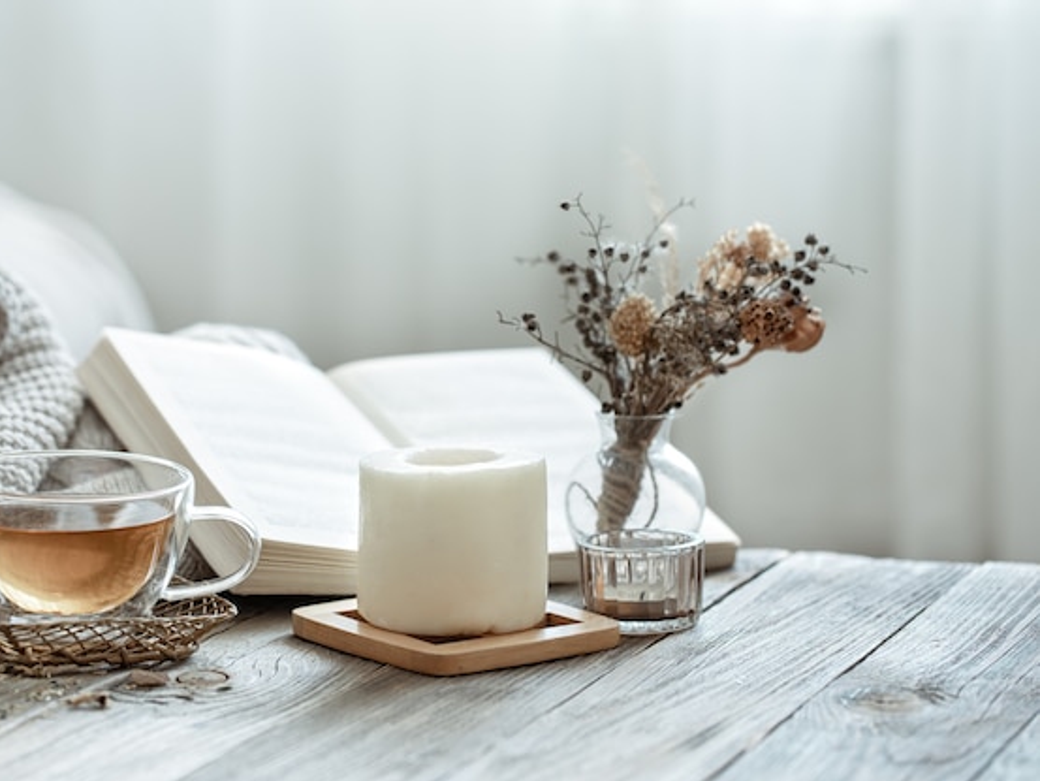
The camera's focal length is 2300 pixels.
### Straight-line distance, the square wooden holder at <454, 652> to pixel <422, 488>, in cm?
About 6.7 centimeters.

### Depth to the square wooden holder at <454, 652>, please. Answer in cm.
About 89.2 centimeters.

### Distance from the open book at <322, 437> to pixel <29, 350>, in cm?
About 14.3 centimeters.

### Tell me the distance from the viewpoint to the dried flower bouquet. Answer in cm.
About 94.6 centimeters.

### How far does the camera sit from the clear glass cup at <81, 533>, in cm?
About 87.3 centimeters.

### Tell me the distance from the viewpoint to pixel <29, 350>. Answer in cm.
About 107.2 centimeters.

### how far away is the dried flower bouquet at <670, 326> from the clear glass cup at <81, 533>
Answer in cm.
About 25.5 centimeters.

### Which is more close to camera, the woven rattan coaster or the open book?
The woven rattan coaster.

